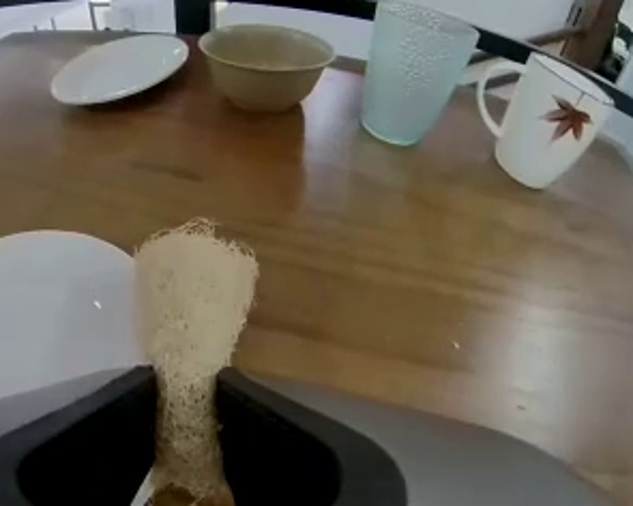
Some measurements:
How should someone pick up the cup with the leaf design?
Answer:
Hold it gently by its handle and keep it upright.
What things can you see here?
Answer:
I can see white plates, a beige bowl, a pale blue-green tumbler, a white mug with a red leaf, and a fibrous tan scrubber held in a black gripper, all at a wooden table.
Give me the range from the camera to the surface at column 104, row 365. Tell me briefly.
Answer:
11.1cm, roughly.
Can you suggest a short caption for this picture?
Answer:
Gripper holding a scrubber over a wooden table
